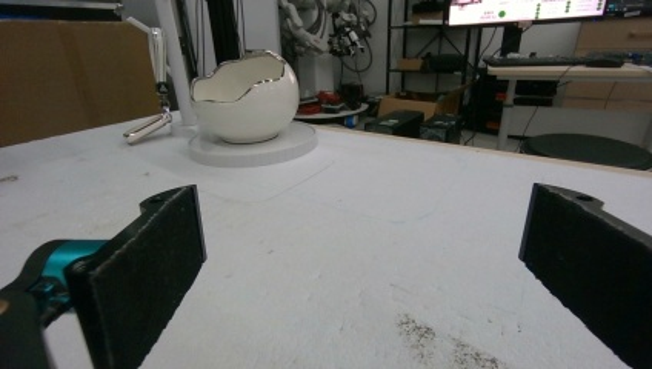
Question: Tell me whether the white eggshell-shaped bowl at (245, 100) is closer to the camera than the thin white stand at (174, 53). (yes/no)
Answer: yes

